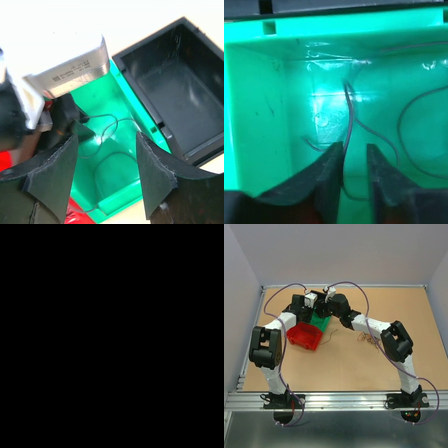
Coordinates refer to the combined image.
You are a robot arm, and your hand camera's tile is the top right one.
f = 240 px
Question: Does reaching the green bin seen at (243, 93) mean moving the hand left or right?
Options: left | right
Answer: left

